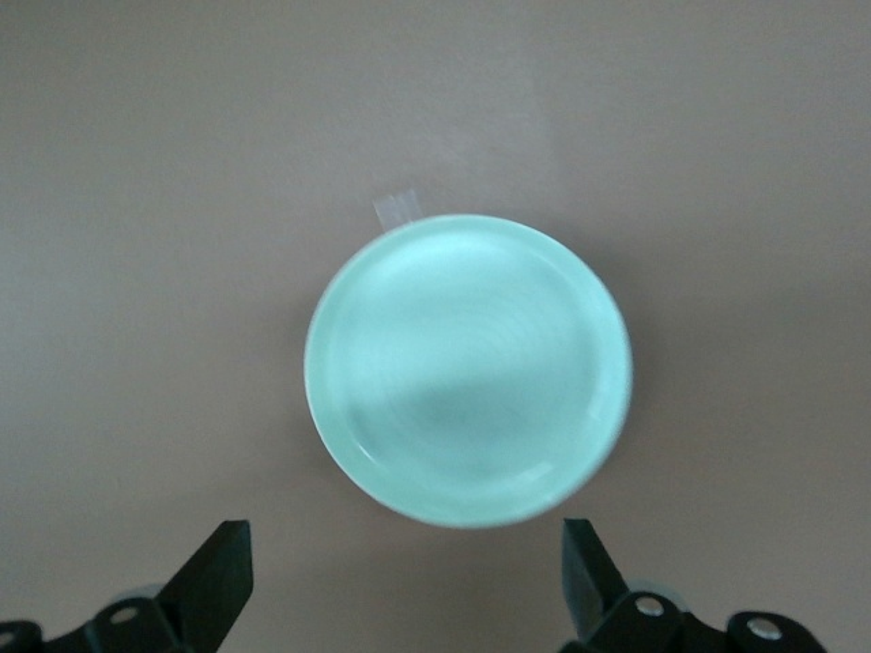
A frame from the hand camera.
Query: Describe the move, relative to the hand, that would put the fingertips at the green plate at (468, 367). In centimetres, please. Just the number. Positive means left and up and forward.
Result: -2.7, +2.8, +15.4
